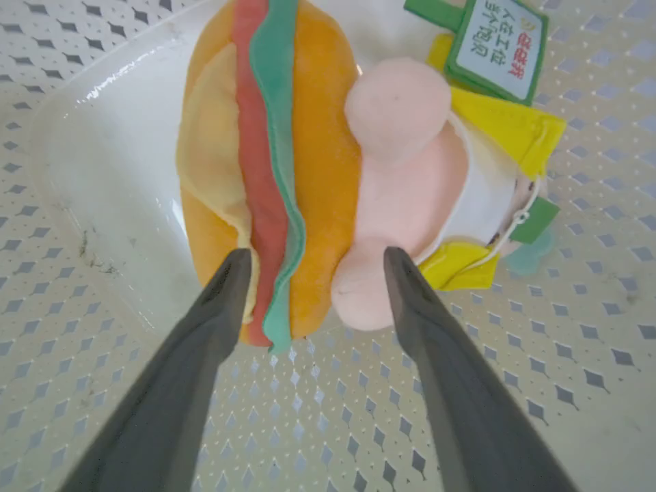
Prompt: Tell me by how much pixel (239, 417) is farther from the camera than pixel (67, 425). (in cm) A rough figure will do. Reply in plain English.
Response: Compared with pixel (67, 425), pixel (239, 417) is farther from the lens by 3 centimeters.

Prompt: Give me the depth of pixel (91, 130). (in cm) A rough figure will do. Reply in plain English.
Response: Measured from the camera, pixel (91, 130) is 17 centimeters away.

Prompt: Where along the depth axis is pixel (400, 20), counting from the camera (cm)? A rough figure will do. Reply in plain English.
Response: The camera sees pixel (400, 20) at a depth of 16 centimeters.

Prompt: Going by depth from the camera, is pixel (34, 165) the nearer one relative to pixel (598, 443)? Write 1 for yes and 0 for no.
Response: 0

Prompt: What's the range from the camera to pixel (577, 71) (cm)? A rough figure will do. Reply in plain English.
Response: Looking through the camera, pixel (577, 71) is about 13 centimeters away.

